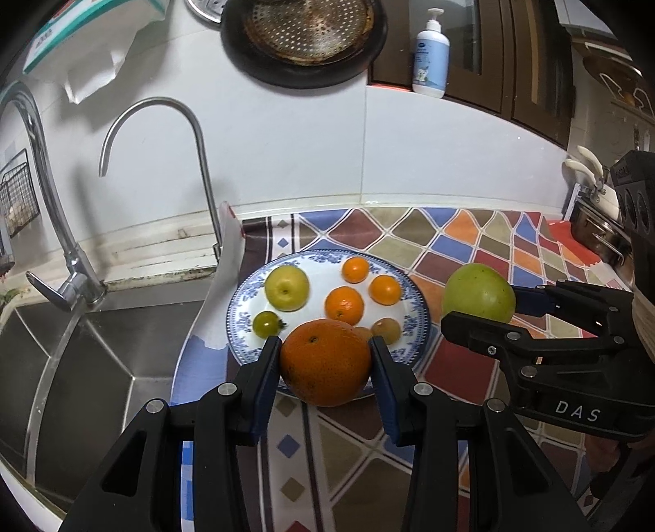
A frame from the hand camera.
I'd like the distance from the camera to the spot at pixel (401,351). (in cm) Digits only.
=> 22.2
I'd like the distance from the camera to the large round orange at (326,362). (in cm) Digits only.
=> 9.8
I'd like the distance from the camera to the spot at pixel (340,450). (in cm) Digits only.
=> 16.0
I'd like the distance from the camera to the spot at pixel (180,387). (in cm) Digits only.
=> 19.7
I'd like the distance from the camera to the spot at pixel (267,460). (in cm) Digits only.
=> 15.2
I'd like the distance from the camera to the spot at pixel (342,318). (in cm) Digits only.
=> 23.7
